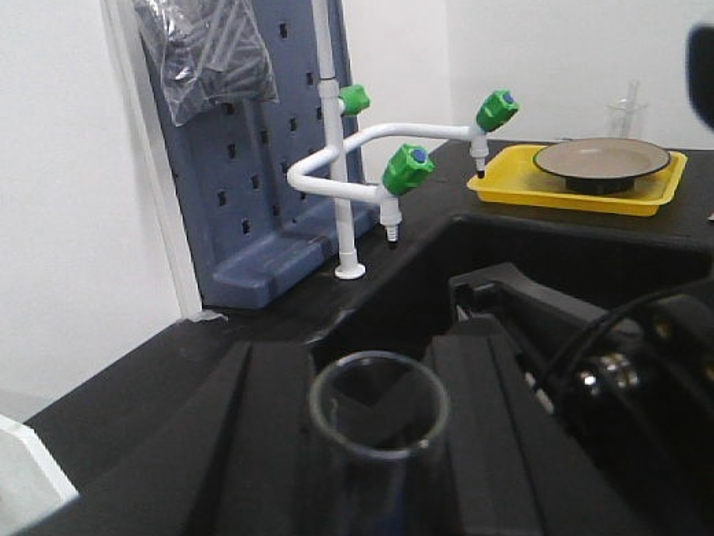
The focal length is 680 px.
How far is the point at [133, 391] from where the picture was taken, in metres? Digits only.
0.789

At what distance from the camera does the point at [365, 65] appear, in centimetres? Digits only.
121.2

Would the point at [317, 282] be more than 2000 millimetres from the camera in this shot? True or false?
False.

